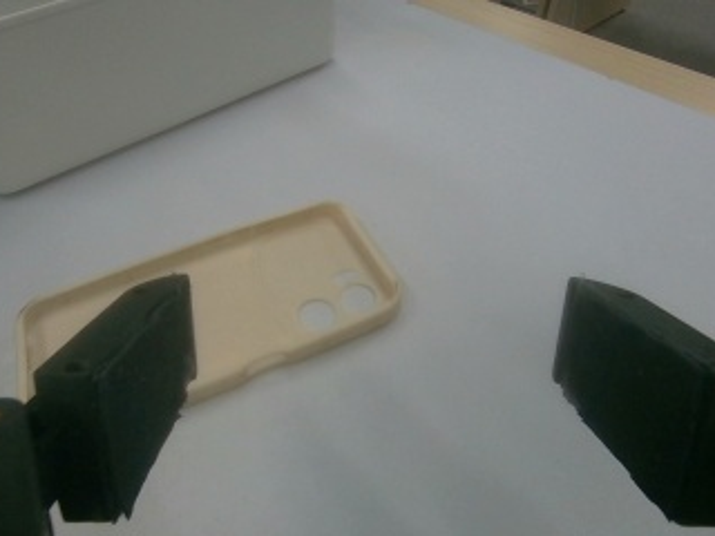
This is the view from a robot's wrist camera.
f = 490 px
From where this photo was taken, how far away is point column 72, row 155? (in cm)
28.1 cm

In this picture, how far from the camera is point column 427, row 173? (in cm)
28.0 cm

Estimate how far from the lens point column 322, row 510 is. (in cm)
16.9 cm

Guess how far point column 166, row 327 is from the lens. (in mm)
83 mm

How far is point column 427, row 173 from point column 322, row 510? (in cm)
18.6 cm

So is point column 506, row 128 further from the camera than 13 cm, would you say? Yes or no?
yes

